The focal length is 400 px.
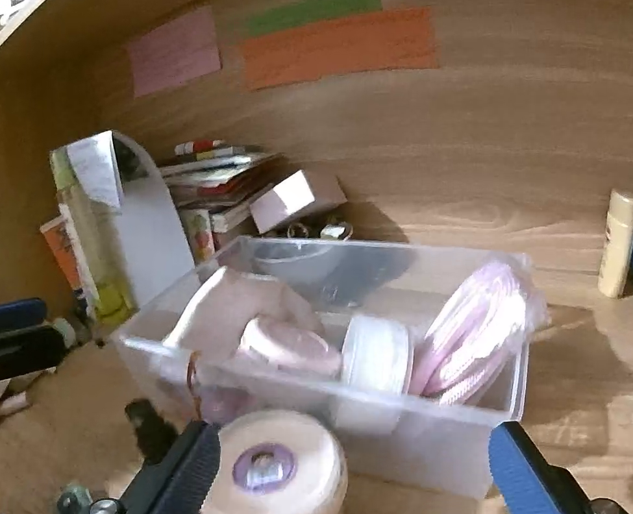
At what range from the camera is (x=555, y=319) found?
300 mm

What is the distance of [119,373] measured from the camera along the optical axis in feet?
1.13

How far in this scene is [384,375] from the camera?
0.19 m

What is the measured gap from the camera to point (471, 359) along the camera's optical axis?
0.586ft

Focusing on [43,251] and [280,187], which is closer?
[280,187]

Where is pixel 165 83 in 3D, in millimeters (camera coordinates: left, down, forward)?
(196, -230, 462)

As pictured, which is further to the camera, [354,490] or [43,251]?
[43,251]

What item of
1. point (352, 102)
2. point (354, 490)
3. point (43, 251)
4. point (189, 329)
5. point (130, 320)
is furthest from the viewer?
point (43, 251)

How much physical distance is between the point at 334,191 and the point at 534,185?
20.3 cm

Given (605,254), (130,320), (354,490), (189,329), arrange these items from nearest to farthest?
(354,490) → (189,329) → (130,320) → (605,254)

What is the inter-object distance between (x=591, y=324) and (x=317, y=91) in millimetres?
348

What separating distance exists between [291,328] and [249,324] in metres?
0.03

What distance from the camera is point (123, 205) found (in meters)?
0.40

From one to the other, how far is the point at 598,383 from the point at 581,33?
0.30 meters

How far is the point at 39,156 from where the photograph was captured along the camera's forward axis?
428mm

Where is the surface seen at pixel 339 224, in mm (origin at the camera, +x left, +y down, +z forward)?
(-23, -33, 411)

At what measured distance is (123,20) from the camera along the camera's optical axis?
386mm

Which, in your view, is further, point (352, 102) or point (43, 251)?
point (43, 251)

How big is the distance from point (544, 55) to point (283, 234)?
1.019 ft

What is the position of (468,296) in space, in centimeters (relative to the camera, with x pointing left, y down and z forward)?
(-8.7, 2.1, 21.9)

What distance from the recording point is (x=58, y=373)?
36.4 cm

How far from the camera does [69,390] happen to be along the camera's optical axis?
334 millimetres

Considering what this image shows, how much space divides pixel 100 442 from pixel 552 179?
46.5 centimetres
